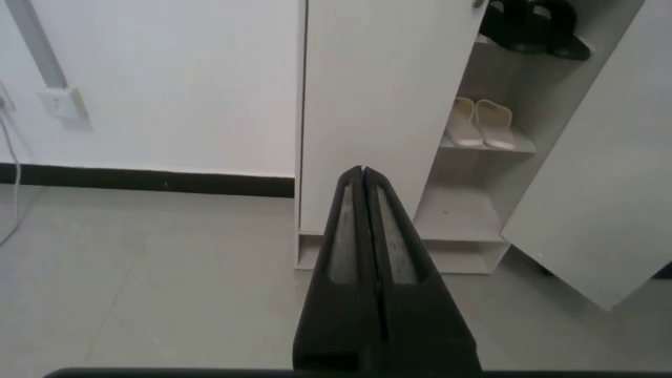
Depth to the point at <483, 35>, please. The point at <483, 35> appears at a camera distance of 56.1 cm.
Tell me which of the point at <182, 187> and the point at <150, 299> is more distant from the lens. Comparing the point at <182, 187> with the point at <150, 299>, the object at greater depth is the point at <182, 187>.
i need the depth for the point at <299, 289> Looking through the camera, the point at <299, 289> is about 80.0 cm away.
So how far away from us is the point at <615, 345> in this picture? From where the picture was taken, the point at <615, 345> is about 77.6 cm away.
